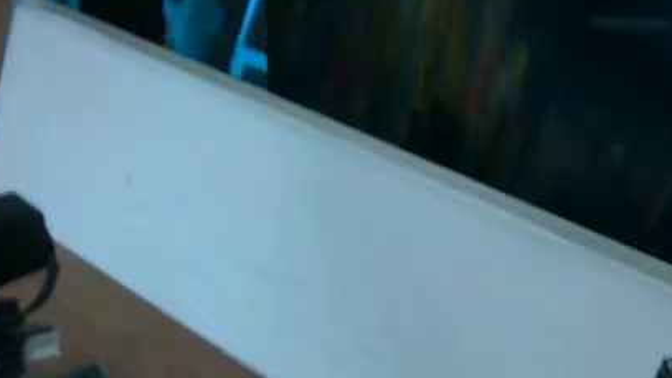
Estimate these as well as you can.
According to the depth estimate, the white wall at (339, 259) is 71.1 centimetres from the camera.
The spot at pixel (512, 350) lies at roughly 61.4 centimetres from the camera.
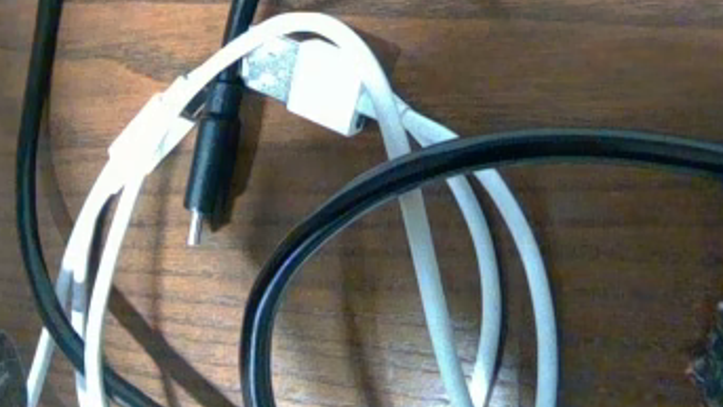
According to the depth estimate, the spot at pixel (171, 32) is 14.3 centimetres from the camera.
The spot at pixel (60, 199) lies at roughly 15.6 centimetres from the camera.
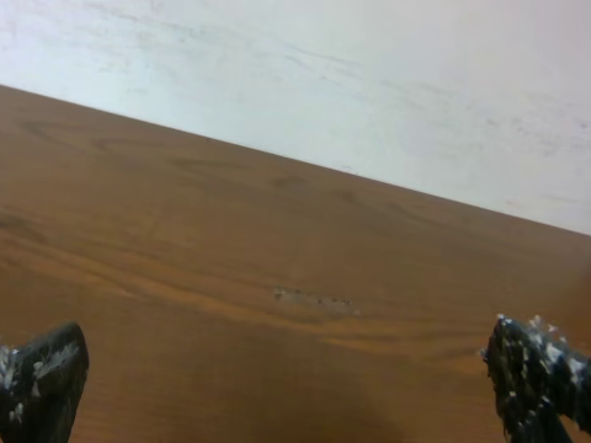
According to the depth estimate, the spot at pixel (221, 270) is 35.7 centimetres from the camera.
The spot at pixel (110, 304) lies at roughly 29.5 centimetres from the camera.
